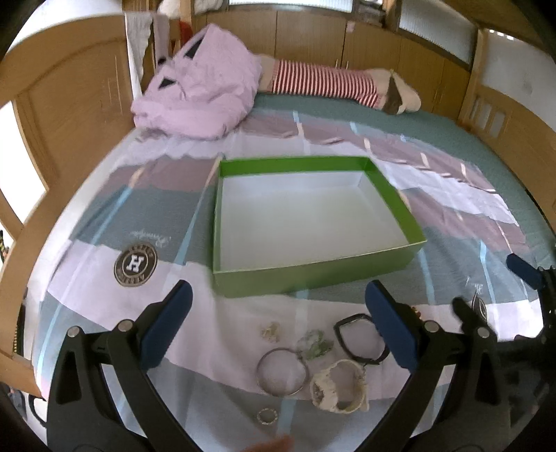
distance camera to the green box @ [313, 275]: 9 inches
farther item, the pink quilt @ [202, 94] vs the striped plush toy @ [330, 83]: the striped plush toy
closer: the bedsheet @ [104, 223] or the surface at [279, 393]: the surface at [279, 393]
